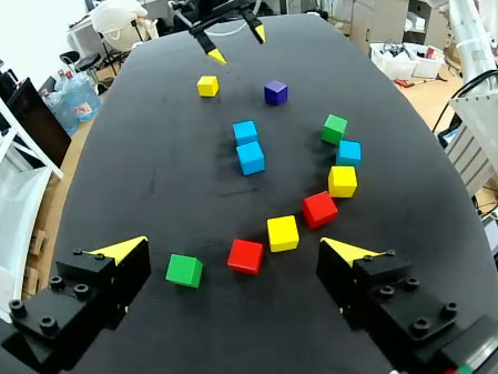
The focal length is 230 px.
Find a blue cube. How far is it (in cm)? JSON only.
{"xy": [252, 161], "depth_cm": 30.4}
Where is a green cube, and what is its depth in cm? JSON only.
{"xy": [183, 268], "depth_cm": 22.4}
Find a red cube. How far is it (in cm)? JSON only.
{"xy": [318, 206], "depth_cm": 24.7}
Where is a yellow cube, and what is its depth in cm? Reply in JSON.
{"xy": [282, 228], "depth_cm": 23.9}
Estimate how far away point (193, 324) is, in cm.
20.6
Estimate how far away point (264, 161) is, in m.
0.335
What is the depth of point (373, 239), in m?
0.234
